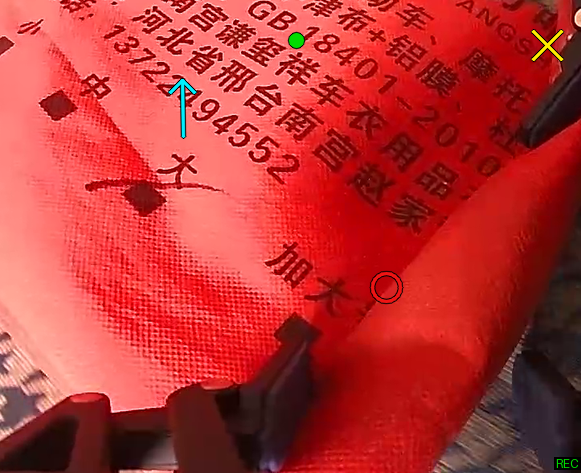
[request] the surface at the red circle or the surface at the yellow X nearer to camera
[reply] surface at the red circle
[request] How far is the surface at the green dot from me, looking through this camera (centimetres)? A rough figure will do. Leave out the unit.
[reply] 24
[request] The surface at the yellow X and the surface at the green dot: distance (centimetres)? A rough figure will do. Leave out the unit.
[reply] 11
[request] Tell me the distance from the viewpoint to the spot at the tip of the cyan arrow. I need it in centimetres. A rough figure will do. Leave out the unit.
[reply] 23
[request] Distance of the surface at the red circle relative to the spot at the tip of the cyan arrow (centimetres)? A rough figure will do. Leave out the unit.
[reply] 12
